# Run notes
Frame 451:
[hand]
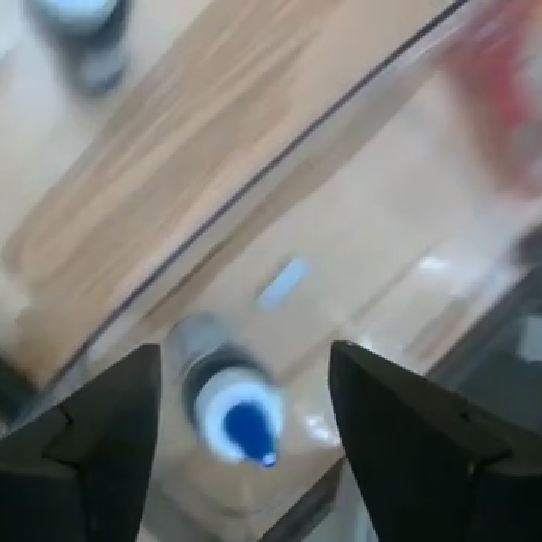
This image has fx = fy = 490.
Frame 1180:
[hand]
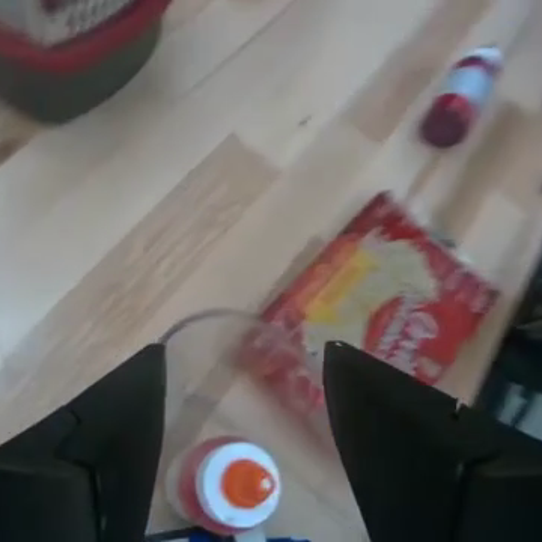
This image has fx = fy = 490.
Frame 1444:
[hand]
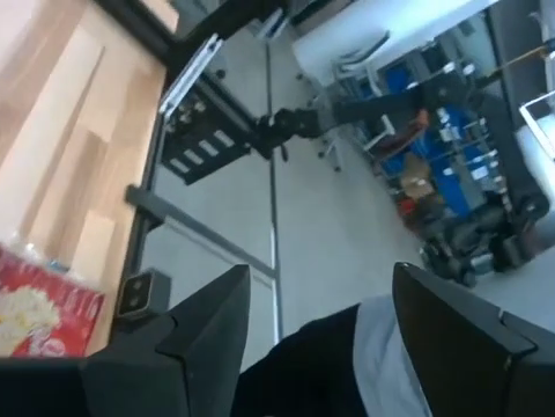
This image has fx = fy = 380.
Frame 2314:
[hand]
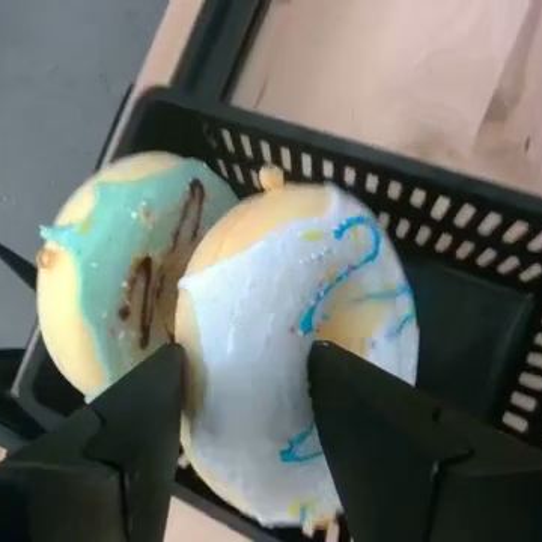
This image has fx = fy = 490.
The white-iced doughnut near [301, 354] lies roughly 1.3 cm from the fingertips.
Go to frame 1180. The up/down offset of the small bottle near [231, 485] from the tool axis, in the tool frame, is 6.7 cm down.
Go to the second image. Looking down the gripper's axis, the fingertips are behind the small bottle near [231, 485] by 3.3 cm.
